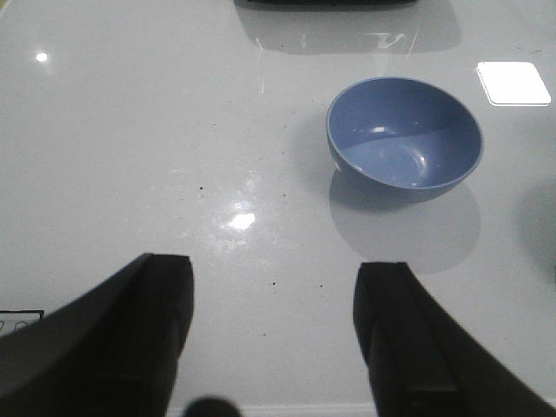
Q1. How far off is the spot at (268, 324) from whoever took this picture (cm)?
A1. 33 cm

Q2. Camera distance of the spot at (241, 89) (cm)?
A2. 48 cm

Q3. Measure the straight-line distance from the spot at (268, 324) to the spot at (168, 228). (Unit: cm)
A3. 12 cm

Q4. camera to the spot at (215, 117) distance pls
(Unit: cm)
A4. 46 cm

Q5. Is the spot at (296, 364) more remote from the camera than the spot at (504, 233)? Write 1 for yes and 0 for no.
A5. 0

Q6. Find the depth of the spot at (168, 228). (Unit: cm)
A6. 37 cm

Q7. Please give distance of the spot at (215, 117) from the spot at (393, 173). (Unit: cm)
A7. 19 cm

